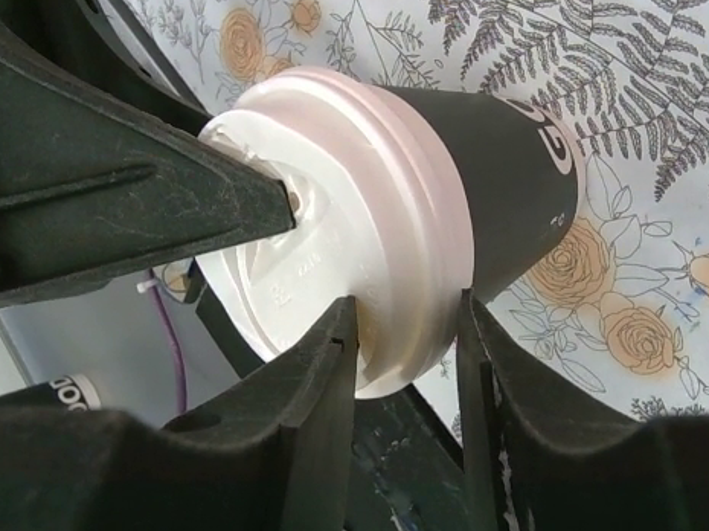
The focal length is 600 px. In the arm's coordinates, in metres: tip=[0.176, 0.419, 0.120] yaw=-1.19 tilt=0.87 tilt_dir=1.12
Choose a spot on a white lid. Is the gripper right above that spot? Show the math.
White lid: at (381, 235)
Going straight down, the gripper lands at: (409, 311)
Gap right in the image ≈ -0.002 m
Gap up in the image ≈ 0.021 m
Image right, in the arm's axes = (cos(yaw), sin(yaw)) = (cos(-1.19), sin(-1.19)) = (0.372, -0.928)
Image up, in the arm's axes = (-sin(yaw), cos(yaw)) = (0.928, 0.372)
Move = gap right × image right + gap up × image up = -0.002 × (0.372, -0.928) + 0.021 × (0.928, 0.372) = (0.019, 0.010) m
Target = tip + move = (0.176, 0.419) + (0.019, 0.010) = (0.195, 0.429) m
Length of the move = √(0.019² + 0.010²) = 0.021 m
Lined up (within 0.02 m)? 0.021 ≥ 0.02, so no
